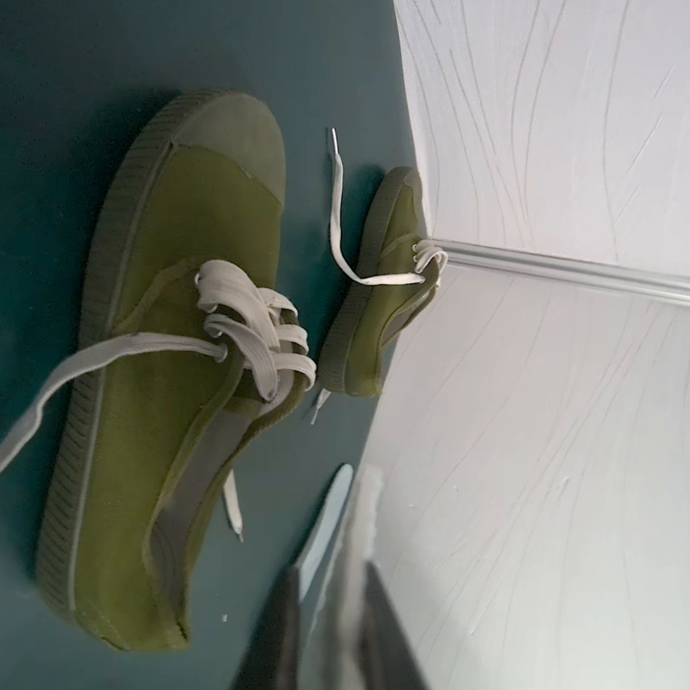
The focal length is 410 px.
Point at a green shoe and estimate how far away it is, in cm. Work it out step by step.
Position in the image: (401, 259)
Edges: (377, 394), (390, 171)
Apparent size = √((390 − 377)² + (394 − 171)²) = 223 px
True size ≈ 22.8 cm
Distance from the camera = focal length × true size ÷ apparent size = 410 × 22.8 ÷ 223 = 41.9 cm
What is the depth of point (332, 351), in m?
0.411
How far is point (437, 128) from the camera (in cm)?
52.5
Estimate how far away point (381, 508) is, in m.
0.698
